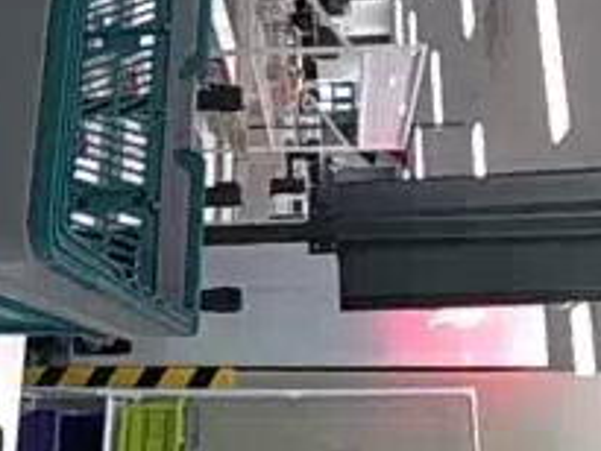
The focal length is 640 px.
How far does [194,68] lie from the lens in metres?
0.635

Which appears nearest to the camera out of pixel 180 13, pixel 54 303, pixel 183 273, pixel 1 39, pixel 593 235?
pixel 1 39

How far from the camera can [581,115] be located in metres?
4.093

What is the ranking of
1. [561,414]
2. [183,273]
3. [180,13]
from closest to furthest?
[183,273] < [180,13] < [561,414]

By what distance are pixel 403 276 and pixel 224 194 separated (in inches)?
23.65

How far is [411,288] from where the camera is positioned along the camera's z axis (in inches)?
63.21

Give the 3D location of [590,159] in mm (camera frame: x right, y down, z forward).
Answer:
(1709, -384, 3932)

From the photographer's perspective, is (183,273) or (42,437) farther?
(42,437)

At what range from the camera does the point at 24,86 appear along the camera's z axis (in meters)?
0.300

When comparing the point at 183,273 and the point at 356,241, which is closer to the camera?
the point at 183,273

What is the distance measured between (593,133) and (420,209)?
9.168 ft

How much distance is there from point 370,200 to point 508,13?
4.725 m

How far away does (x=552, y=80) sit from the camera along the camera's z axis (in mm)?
4465

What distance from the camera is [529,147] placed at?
5033mm

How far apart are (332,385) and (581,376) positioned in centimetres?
81.8

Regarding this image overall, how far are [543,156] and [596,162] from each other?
33.10 inches

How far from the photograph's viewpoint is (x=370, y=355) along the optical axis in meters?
2.219

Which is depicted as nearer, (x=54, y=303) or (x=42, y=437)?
(x=54, y=303)

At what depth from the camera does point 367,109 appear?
90.99 inches

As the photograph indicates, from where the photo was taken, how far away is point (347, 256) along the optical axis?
1576mm

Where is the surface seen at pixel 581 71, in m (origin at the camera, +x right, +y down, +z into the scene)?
(1.727, -0.944, 4.124)

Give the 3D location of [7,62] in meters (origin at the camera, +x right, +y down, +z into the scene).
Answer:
(-0.143, -0.079, 0.304)

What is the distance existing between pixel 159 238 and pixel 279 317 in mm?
1735
